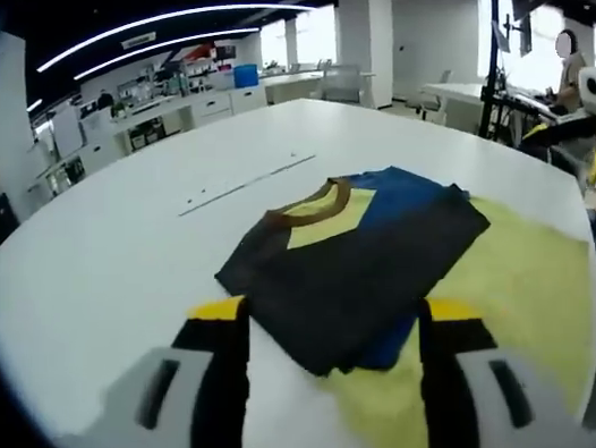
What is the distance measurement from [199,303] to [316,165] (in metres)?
0.325

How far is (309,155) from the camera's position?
48.4 cm

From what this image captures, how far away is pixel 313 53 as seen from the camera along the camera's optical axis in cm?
487.7

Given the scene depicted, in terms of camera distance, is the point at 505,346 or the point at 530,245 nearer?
the point at 505,346

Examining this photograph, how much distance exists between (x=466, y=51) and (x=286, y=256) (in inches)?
204.55

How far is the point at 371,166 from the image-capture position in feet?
1.373

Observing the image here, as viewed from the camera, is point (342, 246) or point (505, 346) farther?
point (342, 246)

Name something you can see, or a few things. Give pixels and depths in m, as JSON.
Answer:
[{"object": "thin strip", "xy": [249, 182], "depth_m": 0.421}]

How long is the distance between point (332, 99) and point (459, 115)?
4.916ft

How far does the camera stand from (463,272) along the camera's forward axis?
0.206 meters

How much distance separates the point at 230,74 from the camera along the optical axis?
2.296 metres

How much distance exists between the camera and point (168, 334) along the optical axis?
0.197 metres

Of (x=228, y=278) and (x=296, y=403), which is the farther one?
(x=228, y=278)

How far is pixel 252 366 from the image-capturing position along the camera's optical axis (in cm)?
17.0

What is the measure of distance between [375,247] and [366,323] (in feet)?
0.319

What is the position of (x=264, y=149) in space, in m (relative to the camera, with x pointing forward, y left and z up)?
(0.546, 0.082, 0.175)

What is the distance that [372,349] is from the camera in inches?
6.44

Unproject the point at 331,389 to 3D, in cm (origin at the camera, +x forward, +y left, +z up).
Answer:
(14.5, -1.9, -12.3)
